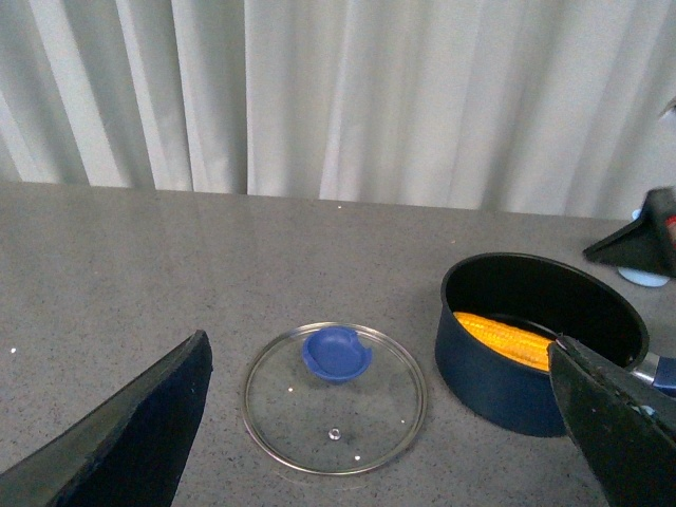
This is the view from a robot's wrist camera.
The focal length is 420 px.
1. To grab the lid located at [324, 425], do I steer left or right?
left
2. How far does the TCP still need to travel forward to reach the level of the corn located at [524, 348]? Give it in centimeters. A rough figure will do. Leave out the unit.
21
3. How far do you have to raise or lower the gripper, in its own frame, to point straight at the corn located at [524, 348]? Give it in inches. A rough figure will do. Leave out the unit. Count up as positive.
-8
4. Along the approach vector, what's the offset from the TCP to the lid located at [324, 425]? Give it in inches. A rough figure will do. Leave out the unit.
6
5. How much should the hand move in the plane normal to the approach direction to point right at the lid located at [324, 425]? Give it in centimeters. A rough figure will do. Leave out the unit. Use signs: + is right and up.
-2, -23
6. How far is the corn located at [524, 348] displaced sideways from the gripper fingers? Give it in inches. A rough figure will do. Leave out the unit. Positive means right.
6
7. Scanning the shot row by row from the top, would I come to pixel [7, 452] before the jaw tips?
no
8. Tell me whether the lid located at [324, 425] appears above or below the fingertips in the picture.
below
